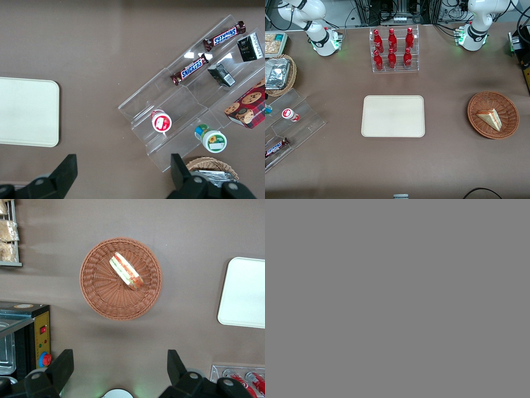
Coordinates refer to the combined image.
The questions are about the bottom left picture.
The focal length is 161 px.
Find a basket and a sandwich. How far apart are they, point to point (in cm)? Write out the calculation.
Basket: pixel (99, 292), depth ≈ 62.2 cm
Sandwich: pixel (126, 271), depth ≈ 51.4 cm
Offset across the image ≈ 12.4 cm
Depth offset = 62.2 − 51.4 = 10.8 cm
Distance = √(offset across the image² + depth offset²) = √(12.4² + 10.8²) = 16.4 cm
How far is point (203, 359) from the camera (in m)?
0.681
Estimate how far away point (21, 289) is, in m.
0.634
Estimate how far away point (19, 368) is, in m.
0.532
